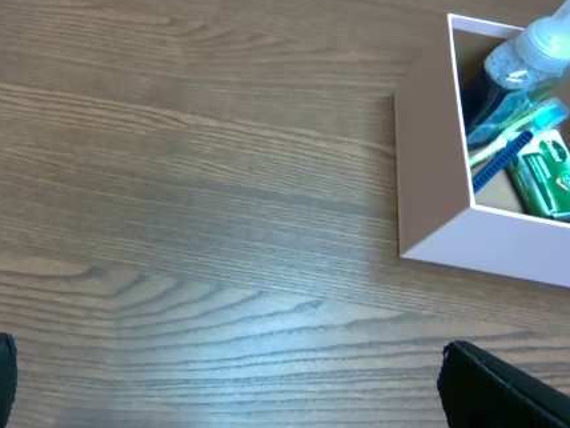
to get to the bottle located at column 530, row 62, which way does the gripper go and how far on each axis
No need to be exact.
232mm to the right, 24mm up, 275mm forward
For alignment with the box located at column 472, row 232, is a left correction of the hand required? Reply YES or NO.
NO
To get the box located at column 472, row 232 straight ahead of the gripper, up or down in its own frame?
down
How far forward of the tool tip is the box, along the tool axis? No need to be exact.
197mm
